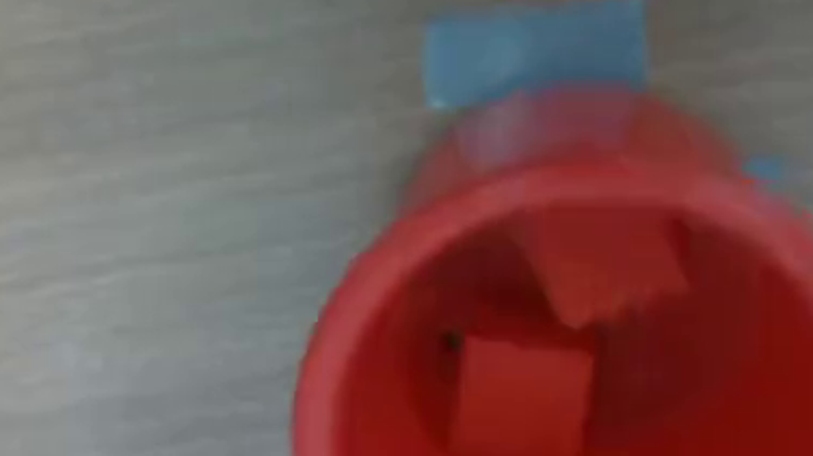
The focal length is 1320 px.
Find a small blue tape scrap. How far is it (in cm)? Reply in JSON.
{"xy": [483, 57], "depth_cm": 26.1}
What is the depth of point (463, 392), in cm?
25.6
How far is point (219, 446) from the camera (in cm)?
29.4
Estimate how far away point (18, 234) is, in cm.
27.9
